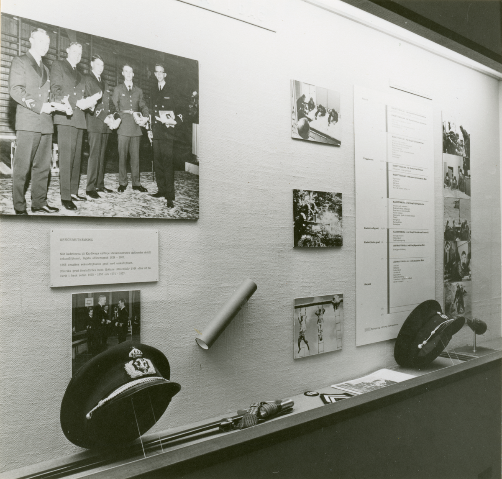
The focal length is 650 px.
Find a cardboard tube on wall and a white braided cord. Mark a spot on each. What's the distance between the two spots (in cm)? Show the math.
Cardboard tube on wall: at (226, 313), depth ≈ 151.5 cm
White braided cord: at (122, 390), depth ≈ 127.8 cm
Offset in the image plane ≈ 23.2 cm
Depth offset = 151.5 - 127.8 = 23.7 cm
Straight-line distance = √(offset in the image plane² + depth offset²) = √(23.2² + 23.7²) = 33.2 cm
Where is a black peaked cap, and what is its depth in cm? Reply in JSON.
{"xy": [116, 396], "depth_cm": 127.5}
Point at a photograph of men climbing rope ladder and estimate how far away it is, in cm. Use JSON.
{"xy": [317, 325], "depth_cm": 171.2}
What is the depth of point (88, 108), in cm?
134.1
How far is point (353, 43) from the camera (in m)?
1.79
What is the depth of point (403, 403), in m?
1.74
